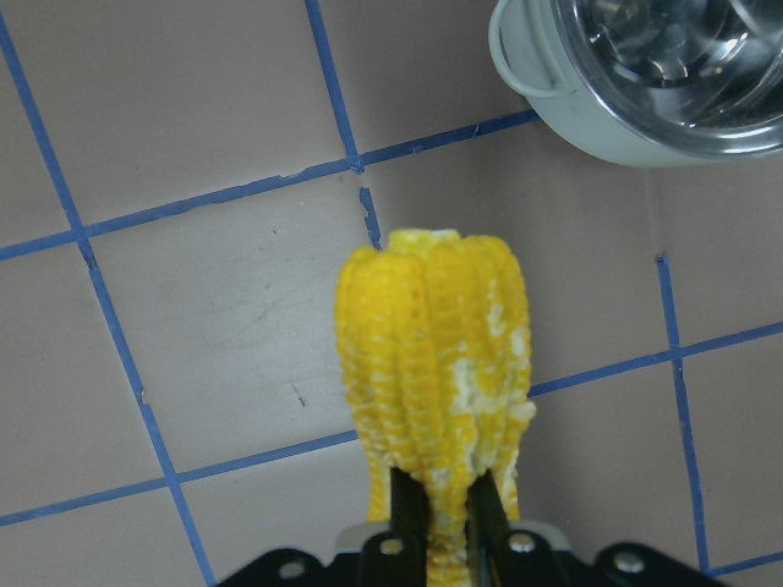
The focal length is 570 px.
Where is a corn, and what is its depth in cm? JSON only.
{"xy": [431, 311], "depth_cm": 13.2}
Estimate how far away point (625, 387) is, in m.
0.52
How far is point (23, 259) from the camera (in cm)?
47.7
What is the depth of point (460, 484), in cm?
13.8
